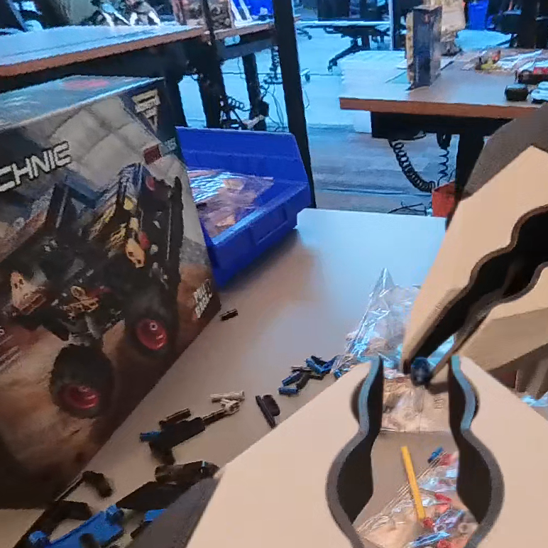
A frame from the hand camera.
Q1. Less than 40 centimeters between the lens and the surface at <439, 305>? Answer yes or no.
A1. yes

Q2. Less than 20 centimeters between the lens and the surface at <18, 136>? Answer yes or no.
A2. no

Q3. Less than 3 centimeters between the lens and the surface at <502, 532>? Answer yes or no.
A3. no

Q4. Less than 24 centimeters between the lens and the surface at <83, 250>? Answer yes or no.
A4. no

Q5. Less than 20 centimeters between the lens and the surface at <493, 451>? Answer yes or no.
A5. yes

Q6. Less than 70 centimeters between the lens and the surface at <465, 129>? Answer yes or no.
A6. no

